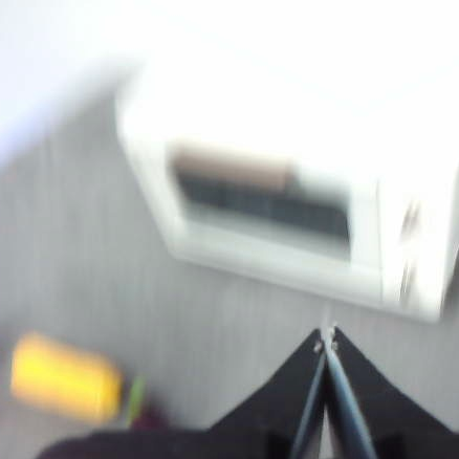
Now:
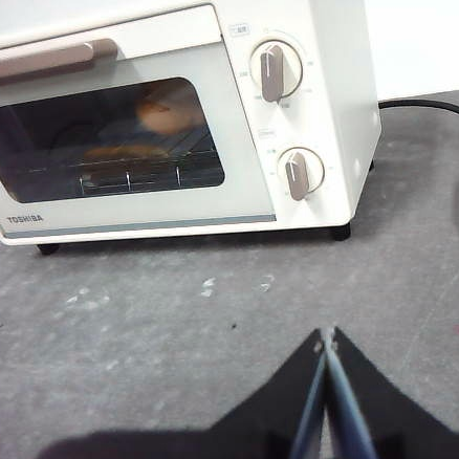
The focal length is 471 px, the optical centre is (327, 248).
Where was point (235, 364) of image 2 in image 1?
hidden
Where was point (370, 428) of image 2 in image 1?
on the gripper
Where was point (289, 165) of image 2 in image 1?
[405, 280]
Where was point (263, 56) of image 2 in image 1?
[406, 218]
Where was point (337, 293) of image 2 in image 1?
[420, 370]
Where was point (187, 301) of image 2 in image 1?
hidden
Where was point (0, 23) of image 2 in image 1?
[211, 140]
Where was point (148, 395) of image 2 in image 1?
hidden
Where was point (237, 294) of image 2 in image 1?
hidden
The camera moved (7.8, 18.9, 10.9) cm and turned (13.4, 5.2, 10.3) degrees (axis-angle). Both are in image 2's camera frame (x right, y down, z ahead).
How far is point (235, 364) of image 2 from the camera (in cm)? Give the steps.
Same point in image 1: hidden, so can't triangulate
Estimated depth: about 31.1 cm
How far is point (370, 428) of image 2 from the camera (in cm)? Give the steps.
Same point in image 1: it moves with the camera, so can't triangulate
Estimated depth: about 8.0 cm
